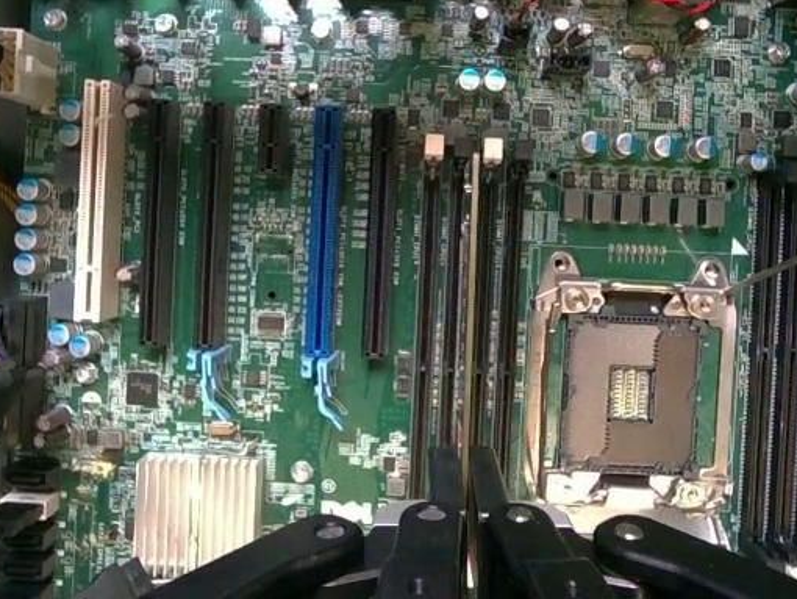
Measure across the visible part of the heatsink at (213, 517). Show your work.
Physical span: about 4.6 cm
Opposite edges: (134, 514), (260, 520)
Span in the image = sqrt((260 - 134)^2 + (520 - 514)^2) = 126 px
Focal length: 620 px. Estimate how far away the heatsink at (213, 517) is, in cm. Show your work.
Depth = focal length * physical span / span in the image = 620 * 4.6 / 126 = 22.6 cm
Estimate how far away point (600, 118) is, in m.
0.230
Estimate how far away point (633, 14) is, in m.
0.227
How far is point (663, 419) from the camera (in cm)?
22.8
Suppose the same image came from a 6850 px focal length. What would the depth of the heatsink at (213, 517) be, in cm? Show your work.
Depth = focal length * physical span / span in the image = 6850 * 4.6 / 126 = 250.1 cm
